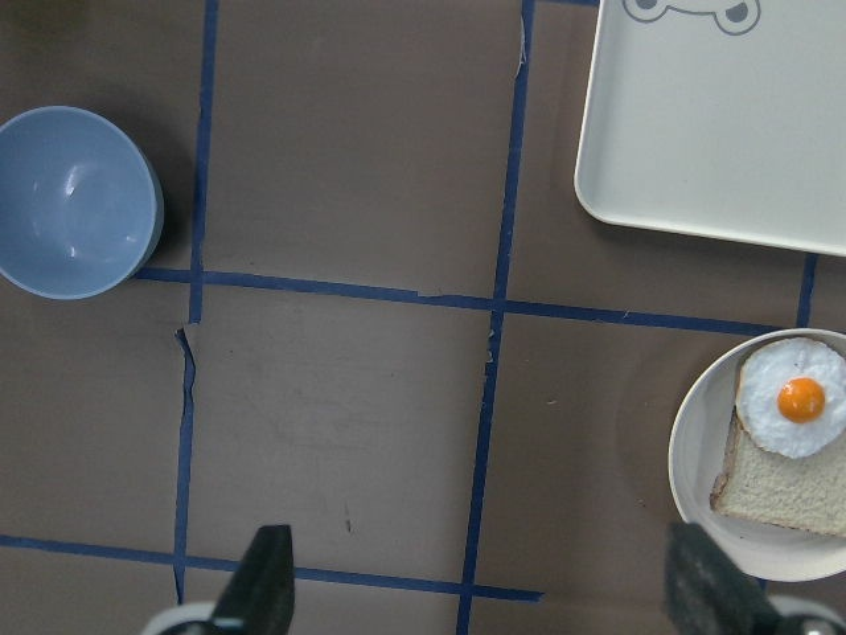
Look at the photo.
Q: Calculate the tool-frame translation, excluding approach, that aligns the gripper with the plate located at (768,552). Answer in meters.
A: Right: 0.261 m / down: 0.167 m.
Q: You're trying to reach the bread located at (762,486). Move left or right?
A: Right.
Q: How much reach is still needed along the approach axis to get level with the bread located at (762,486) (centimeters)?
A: 31.3 cm.
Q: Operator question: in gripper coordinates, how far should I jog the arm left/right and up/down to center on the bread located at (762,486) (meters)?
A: Right: 0.249 m / down: 0.109 m.
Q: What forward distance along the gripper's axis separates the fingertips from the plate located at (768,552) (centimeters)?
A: 31.9 cm.
